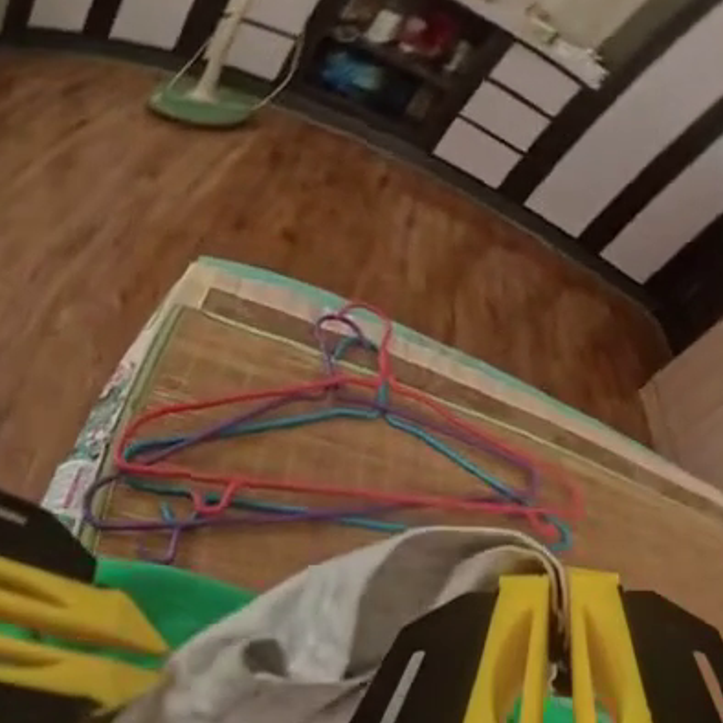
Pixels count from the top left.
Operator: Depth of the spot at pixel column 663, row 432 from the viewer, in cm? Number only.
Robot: 179.7
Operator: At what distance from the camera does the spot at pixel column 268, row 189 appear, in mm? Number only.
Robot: 1922
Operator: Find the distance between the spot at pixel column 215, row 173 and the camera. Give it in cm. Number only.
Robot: 187.9
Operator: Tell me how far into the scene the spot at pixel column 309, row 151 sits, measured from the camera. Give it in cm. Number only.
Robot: 223.8
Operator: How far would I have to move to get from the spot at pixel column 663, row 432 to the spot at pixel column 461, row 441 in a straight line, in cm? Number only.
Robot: 161.7
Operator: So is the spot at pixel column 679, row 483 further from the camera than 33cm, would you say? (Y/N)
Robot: Y
